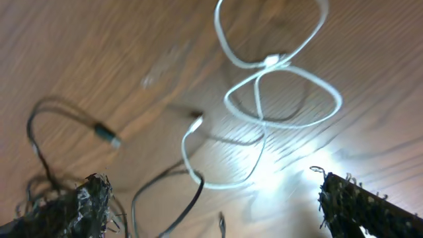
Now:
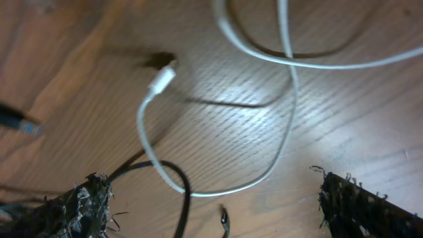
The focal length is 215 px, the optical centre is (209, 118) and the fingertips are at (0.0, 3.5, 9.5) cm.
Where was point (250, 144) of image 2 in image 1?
[240, 168]
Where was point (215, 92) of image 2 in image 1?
[222, 133]
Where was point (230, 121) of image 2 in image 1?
[230, 152]
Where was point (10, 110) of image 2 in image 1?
[110, 131]
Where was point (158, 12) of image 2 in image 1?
[199, 92]
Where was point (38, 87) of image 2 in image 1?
[129, 121]
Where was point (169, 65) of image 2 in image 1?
[200, 117]
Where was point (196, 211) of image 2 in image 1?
[203, 215]
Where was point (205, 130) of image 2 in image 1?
[215, 155]
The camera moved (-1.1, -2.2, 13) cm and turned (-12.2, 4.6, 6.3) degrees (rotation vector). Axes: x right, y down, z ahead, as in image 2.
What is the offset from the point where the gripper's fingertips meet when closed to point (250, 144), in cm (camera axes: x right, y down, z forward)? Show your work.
Same point in image 1: (240, 168)
Lens distortion: small
Without the rotation = (240, 168) rotated by (12.2, -4.6, -6.3) degrees = (225, 119)
Parallax in x = 225 - 250 = -25 px
Pixels from centre = 225 - 209 = 16 px
Depth = (focal length * move right - pixels from centre * move ahead) / parallax = (215 * (-1.1) - 16 * 13) / (-25) = (-236.5 - 208) / (-25) = -444.5 / (-25) = 17.8 cm
Right of the camera = (x - centre x) * depth / focal length = (250 - 209) * 17.8 / 215 = 3.4 cm
Down from the camera = (y - centre y) * depth / focal length = (144 - 118) * 17.8 / 215 = 2.2 cm
From the fingertips = (right, down, depth) - fingertips = (3.4, 2.2, 17.8) - (0.0, 3.5, 9.5) = (3.4, -1.3, 8.3) cm
Between the fingers? no
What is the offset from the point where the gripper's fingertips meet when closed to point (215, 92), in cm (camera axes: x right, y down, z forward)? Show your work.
Same point in image 1: (222, 133)
Lens distortion: small
Without the rotation = (222, 133) rotated by (12.2, -4.6, -6.3) degrees = (204, 86)
Parallax in x = 204 - 215 = -11 px
Pixels from centre = 204 - 209 = -5 px
Depth = (focal length * move right - pixels from centre * move ahead) / parallax = (215 * (-1.1) - (-5) * 13) / (-11) = (-236.5 - (-65)) / (-11) = -171.5 / (-11) = 15.6 cm
Right of the camera = (x - centre x) * depth / focal length = (215 - 209) * 15.6 / 215 = 0.4 cm
Down from the camera = (y - centre y) * depth / focal length = (92 - 118) * 15.6 / 215 = -1.9 cm
From the fingertips = (right, down, depth) - fingertips = (0.4, -1.9, 15.6) - (0.0, 3.5, 9.5) = (0.4, -5.4, 6.1) cm
Between the fingers? no
